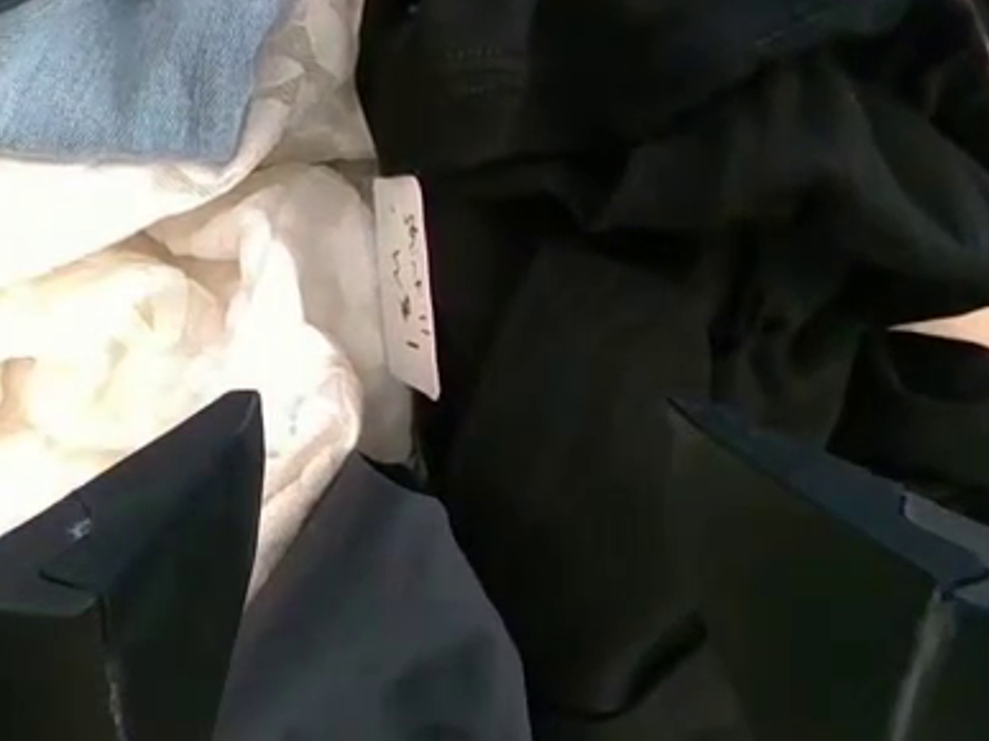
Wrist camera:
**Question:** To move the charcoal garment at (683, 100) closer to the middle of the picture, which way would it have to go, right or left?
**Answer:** left

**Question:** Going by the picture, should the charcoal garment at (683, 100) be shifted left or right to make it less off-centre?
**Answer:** left

